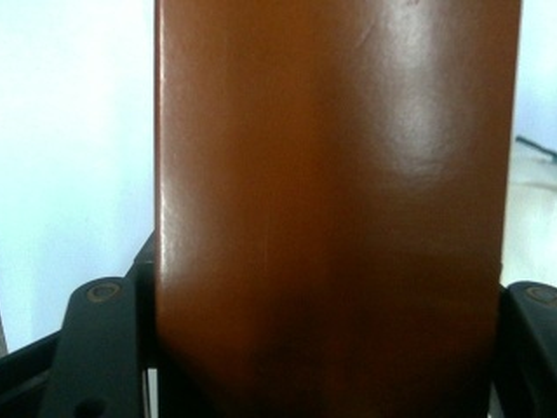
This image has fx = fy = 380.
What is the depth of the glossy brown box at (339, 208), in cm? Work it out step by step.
Real size ≈ 6.1 cm
Edge pixels: (157, 208), (502, 208)
Apparent size = 502 - 157 = 345 px
Distance = focal length × real size / apparent size = 380 × 6.1 / 345 = 6.7 cm
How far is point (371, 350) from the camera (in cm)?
7.0
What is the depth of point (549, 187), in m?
0.184
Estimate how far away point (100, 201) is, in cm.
25.7
